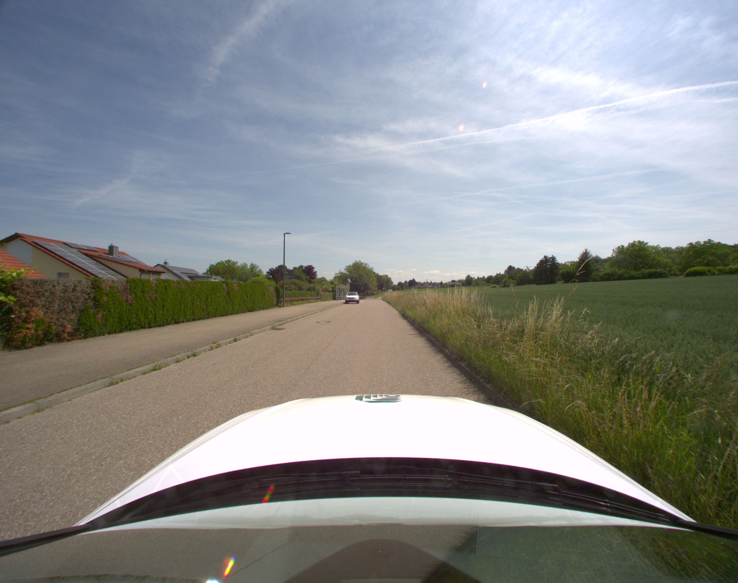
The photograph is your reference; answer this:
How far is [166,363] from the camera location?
580 centimetres

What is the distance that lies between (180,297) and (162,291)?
0.92 meters

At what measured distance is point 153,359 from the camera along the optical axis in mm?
5844

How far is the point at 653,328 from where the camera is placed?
4.49 m

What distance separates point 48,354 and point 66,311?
6.30ft

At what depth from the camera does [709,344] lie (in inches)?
128

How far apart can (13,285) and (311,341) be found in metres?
6.82

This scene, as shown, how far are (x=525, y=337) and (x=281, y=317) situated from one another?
43.7ft

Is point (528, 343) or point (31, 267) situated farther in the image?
point (31, 267)

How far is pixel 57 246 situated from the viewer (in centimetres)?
2294

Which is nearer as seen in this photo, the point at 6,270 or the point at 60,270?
the point at 6,270

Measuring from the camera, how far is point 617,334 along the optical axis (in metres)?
3.96

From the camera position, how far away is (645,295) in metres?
10.8

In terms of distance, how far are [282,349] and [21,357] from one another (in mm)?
5058

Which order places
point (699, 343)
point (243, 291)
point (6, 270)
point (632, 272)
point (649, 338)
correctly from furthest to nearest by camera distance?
point (632, 272) → point (243, 291) → point (6, 270) → point (649, 338) → point (699, 343)

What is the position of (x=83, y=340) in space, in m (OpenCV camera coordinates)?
(-7.97, 1.36, 7.59)

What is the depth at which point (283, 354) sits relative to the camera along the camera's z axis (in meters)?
6.77

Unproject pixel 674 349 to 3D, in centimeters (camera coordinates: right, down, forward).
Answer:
(318, 63, 292)

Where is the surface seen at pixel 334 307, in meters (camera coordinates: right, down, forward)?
(-4.06, 1.73, 28.26)

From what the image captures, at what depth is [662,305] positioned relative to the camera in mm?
7990

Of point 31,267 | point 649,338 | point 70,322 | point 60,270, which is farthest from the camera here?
point 60,270

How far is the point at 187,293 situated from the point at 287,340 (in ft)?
19.8
